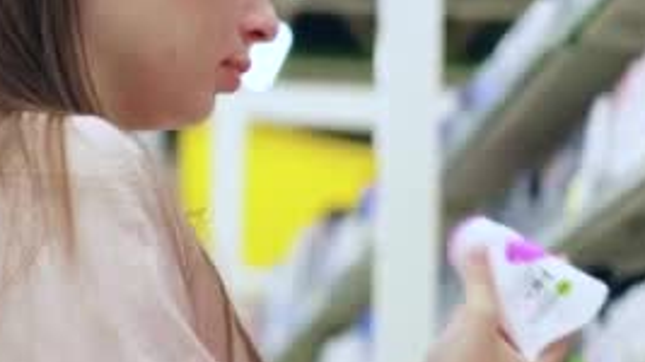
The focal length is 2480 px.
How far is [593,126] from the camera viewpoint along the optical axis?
4.70 m

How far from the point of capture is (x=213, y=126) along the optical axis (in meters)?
8.71

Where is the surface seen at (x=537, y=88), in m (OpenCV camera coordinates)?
(0.45, -0.20, 5.20)

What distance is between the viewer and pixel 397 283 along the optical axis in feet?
17.0

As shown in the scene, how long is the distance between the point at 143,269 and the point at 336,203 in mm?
8193

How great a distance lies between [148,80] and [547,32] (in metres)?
3.25

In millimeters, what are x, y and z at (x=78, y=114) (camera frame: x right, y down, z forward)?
(-166, -45, 1696)

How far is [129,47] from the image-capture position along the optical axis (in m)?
1.76

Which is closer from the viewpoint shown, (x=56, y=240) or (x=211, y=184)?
(x=56, y=240)

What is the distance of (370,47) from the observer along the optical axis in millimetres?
17230

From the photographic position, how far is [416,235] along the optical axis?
205 inches

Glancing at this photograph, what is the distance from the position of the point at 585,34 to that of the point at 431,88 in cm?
62

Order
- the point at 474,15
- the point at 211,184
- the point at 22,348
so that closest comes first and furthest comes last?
1. the point at 22,348
2. the point at 211,184
3. the point at 474,15

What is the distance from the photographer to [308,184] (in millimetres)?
9630

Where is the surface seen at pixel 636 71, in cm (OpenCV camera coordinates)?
(56, -20, 441)

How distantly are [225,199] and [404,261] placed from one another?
3355mm

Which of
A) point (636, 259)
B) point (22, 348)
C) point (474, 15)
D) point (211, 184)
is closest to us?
point (22, 348)

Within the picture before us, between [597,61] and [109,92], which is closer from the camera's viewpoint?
[109,92]

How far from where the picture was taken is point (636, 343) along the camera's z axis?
417 centimetres

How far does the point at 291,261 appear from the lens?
870 cm

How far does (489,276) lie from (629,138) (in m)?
2.52

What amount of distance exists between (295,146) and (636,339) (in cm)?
551

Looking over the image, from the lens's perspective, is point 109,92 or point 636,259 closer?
point 109,92
